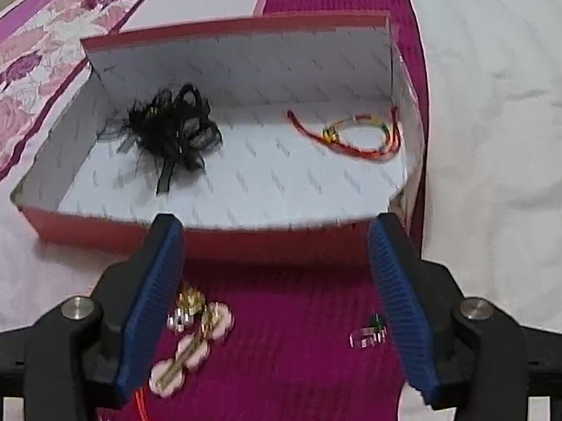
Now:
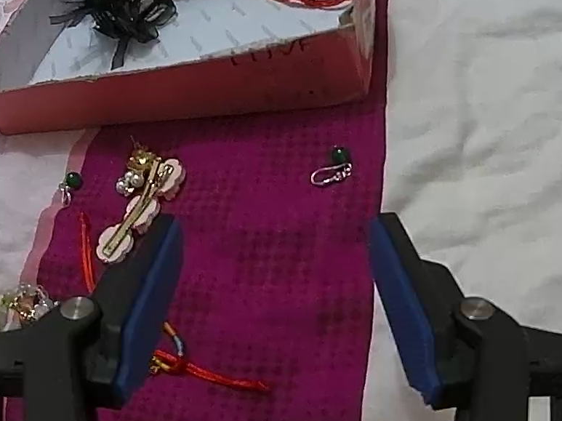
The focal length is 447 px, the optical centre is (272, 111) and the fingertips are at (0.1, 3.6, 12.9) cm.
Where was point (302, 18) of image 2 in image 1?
[345, 168]
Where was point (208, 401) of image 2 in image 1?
out of view
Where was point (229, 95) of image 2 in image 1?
[280, 254]
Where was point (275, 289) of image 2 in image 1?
out of view
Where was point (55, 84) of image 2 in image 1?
[109, 222]
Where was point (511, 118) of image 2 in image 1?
[530, 292]
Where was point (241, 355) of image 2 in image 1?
out of view
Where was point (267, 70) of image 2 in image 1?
[318, 240]
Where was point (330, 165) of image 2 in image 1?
[367, 327]
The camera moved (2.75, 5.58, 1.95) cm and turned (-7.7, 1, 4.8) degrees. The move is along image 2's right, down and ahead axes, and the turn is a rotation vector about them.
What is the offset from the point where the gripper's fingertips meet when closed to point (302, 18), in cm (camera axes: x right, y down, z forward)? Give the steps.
Match in image 1: (345, 168)
Lens distortion: small
With the camera's turn undone = (345, 168) rotated by (7.7, -1, -4.8) degrees = (338, 102)
Shift in y = 102 - 18 = 84 px
Pixels from centre = 102 - 111 = -9 px
Depth = (focal length × move down - pixels from centre × move ahead) / shift = (447 × 5.58 - (-9) × 1.95) / 84 = (2494.26 - (-17.55)) / 84 = 2511.81 / 84 = 29.9 cm
Right of the camera = (x - centre x) × depth / focal length = (302 - 272) × 29.9 / 447 = 2.0 cm
Down from the camera = (y - centre y) × depth / focal length = (18 - 111) × 29.9 / 447 = -6.2 cm
Offset = (right, down, depth) - fingertips = (2.0, -6.2, 29.9) - (0.1, 3.6, 12.9) = (1.9, -9.8, 17.0) cm
Between the fingers? no
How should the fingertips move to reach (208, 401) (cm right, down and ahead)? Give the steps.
Match in image 1: out of view, so can't triangulate
Estimated depth ≈ 14.8 cm
Right of the camera ≈ -2.5 cm
Down from the camera ≈ 11.5 cm
Offset = (right, down, depth) - fingertips = (-2.5, 11.5, 14.8) - (0.1, 3.6, 12.9) = (-2.6, 7.9, 1.9) cm
Between the fingers? no
